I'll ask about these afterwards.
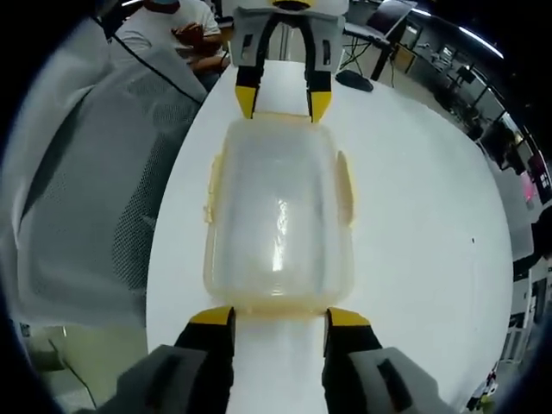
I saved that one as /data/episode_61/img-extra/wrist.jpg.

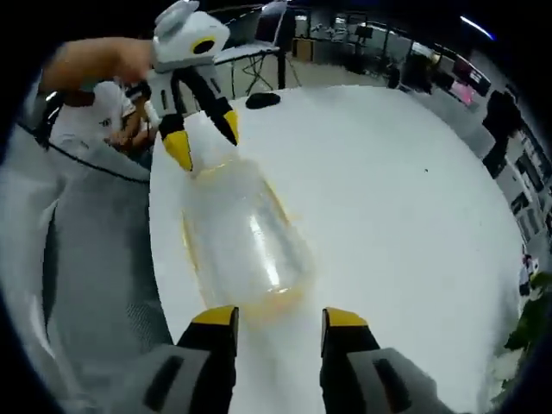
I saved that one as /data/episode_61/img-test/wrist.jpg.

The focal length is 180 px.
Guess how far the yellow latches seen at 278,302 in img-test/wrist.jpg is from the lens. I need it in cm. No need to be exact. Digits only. 21
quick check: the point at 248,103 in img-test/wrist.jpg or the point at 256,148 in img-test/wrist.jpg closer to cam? point at 256,148 in img-test/wrist.jpg
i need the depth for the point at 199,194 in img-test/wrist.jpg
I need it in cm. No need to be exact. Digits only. 30
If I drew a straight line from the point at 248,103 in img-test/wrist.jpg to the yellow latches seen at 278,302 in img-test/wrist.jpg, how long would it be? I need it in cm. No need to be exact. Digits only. 49
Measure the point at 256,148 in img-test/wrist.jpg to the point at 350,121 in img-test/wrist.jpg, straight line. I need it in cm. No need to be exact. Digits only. 27
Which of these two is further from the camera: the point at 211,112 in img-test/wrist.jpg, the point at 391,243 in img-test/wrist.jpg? point at 391,243 in img-test/wrist.jpg
